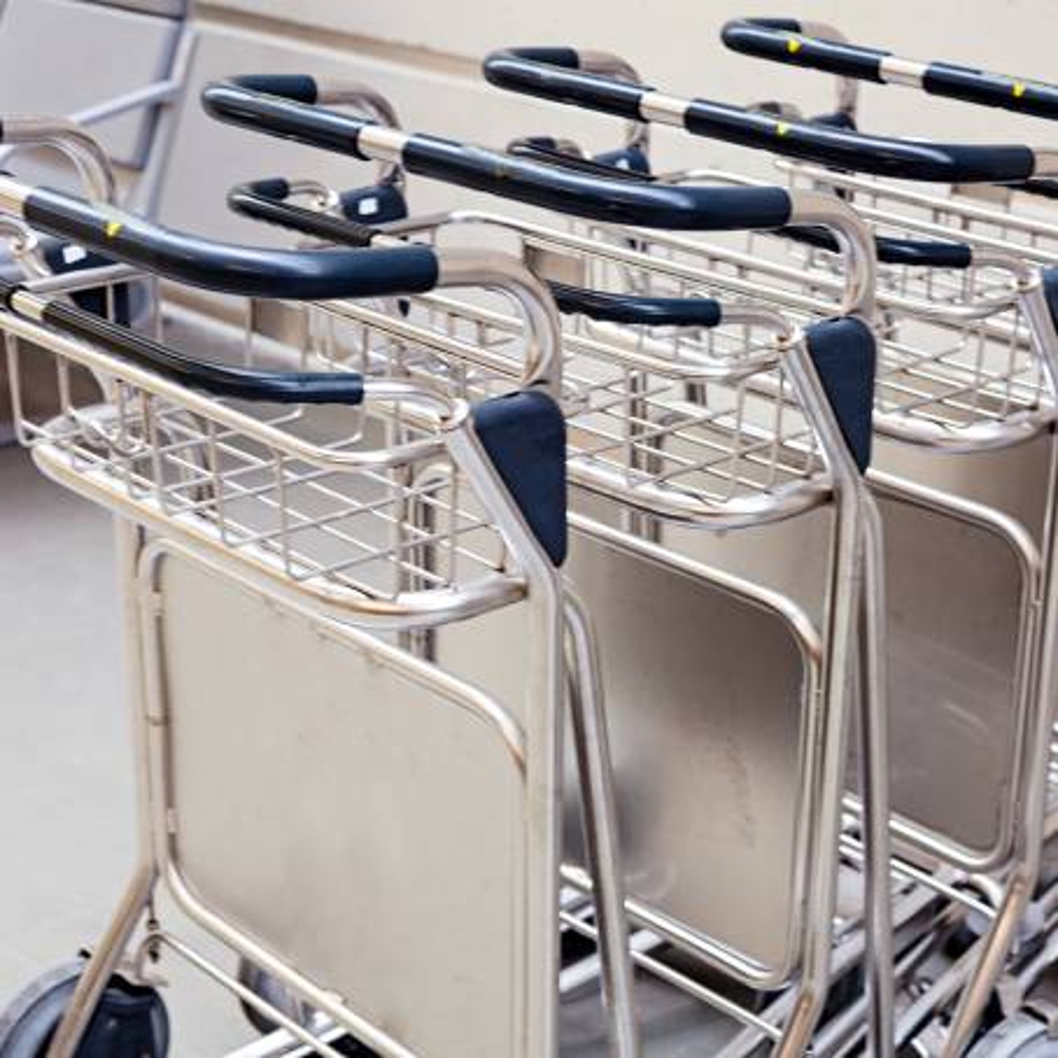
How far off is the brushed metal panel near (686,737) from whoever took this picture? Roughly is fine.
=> 2.5 meters
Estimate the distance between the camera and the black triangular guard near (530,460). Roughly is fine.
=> 2.1 meters
